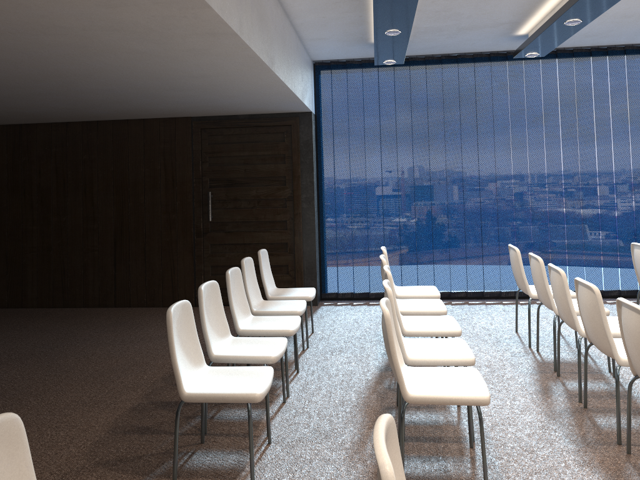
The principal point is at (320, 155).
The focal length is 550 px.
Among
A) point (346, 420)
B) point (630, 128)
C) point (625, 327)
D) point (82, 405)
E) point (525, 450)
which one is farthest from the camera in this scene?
point (630, 128)

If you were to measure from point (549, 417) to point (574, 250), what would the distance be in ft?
12.2

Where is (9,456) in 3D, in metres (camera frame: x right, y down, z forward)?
(-0.95, 0.92, 1.67)

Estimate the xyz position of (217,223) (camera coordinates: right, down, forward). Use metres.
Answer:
(-1.33, 0.88, 7.11)

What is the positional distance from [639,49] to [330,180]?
4211 mm

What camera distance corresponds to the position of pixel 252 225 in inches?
278

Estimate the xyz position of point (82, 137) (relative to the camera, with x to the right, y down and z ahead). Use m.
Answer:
(-3.16, -0.24, 7.29)

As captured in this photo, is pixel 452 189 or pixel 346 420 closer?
pixel 346 420

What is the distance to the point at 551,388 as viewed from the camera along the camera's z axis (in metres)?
4.02

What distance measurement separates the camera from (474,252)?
6.94 meters

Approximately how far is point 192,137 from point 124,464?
454cm

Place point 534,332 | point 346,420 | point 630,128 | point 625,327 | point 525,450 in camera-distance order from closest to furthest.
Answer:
point 625,327 → point 525,450 → point 346,420 → point 534,332 → point 630,128

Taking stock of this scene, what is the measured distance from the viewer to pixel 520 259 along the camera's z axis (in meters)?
5.09

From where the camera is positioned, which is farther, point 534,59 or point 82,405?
point 534,59

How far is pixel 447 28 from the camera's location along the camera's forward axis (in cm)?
584

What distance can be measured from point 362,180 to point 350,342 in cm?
238

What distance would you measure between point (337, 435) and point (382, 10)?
3.09 meters

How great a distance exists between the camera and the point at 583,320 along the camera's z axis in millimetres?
3509

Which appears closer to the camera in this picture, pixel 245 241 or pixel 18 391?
pixel 18 391

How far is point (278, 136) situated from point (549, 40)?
133 inches

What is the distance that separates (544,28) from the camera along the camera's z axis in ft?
16.9

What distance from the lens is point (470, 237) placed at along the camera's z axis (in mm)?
6944

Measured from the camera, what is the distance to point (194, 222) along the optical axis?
7.11 metres
